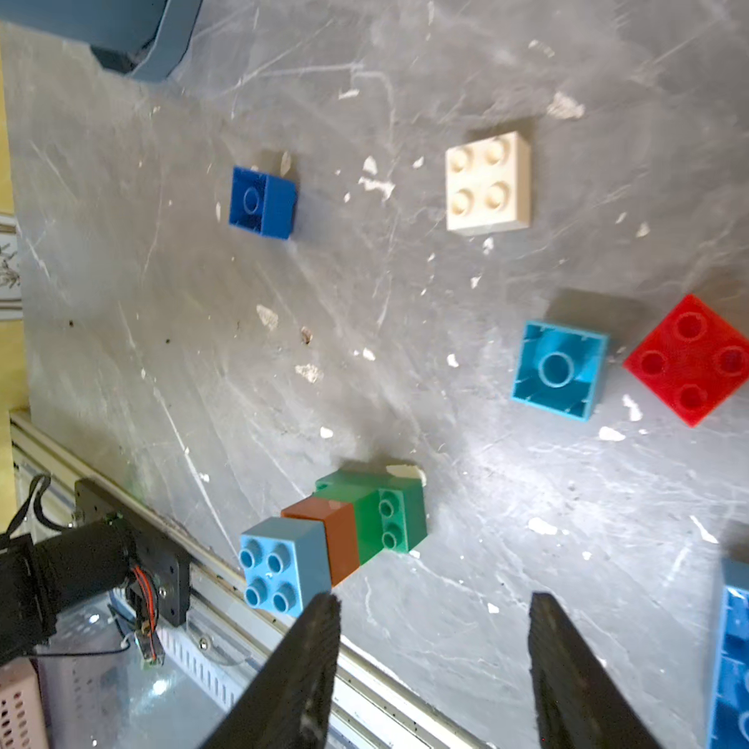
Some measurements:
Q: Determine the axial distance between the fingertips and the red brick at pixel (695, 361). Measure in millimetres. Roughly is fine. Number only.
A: 71
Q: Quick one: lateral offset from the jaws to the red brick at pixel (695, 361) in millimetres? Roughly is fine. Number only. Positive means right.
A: 92
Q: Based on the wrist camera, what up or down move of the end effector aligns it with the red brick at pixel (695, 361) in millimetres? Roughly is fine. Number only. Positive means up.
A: 27
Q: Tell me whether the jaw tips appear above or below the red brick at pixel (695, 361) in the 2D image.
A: below
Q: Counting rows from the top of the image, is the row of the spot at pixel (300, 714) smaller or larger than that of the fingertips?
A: larger
